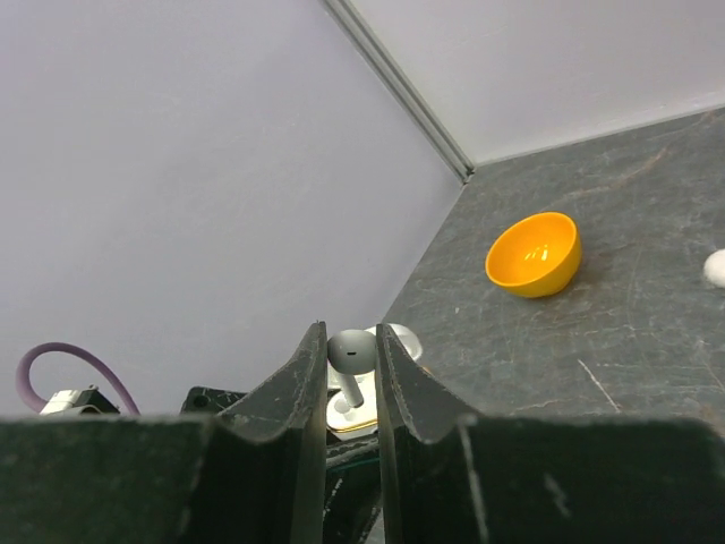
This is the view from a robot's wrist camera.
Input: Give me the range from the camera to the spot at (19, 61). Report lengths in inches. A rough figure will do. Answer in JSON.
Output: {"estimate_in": 21}
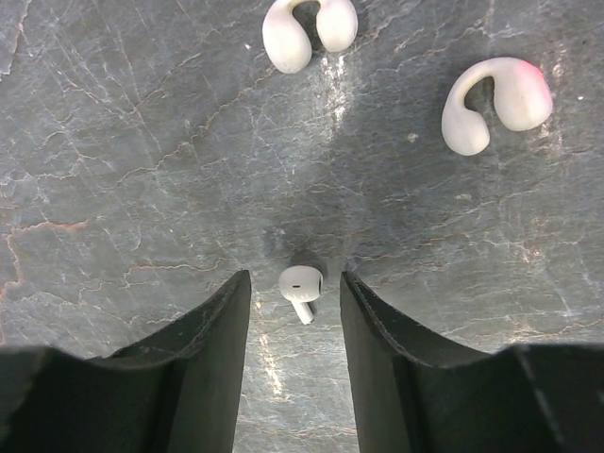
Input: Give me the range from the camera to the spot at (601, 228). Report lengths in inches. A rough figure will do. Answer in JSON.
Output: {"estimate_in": 4}
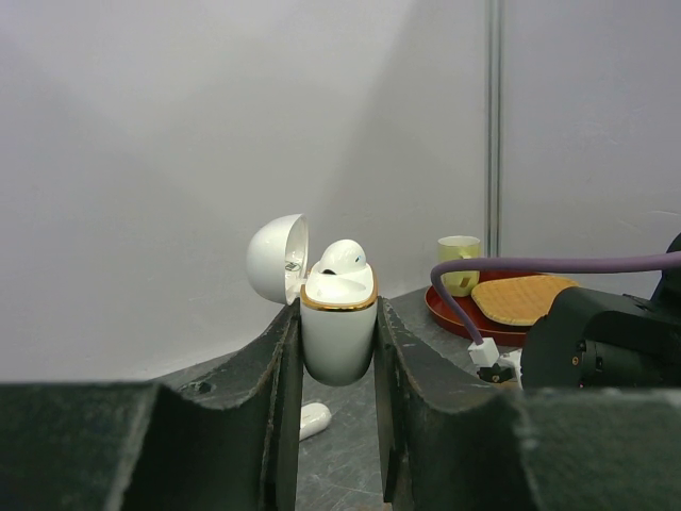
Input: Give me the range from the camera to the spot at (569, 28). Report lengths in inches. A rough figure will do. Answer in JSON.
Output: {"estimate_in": 31}
